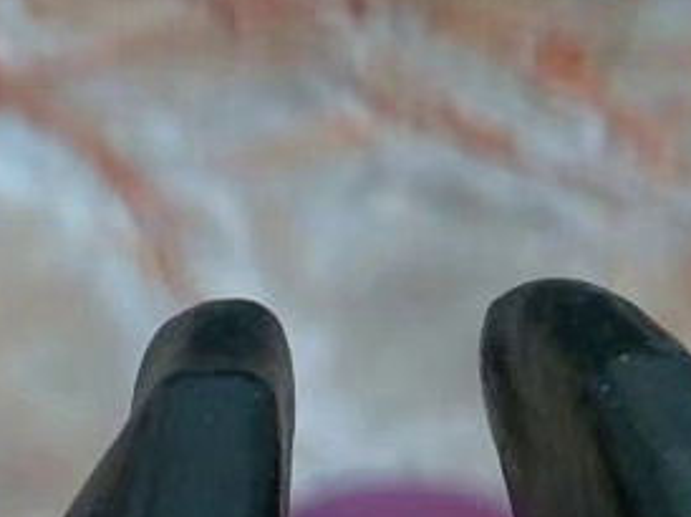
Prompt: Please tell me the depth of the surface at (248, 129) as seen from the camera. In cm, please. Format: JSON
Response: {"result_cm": 44.5}

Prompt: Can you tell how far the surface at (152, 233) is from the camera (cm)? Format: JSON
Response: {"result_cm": 36.5}

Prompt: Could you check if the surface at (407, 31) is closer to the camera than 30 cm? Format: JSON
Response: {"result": false}

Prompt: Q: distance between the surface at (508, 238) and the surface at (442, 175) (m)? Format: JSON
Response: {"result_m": 0.049}

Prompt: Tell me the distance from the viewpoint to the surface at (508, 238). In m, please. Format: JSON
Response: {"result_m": 0.415}

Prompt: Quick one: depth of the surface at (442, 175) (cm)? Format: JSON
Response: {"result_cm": 44.8}

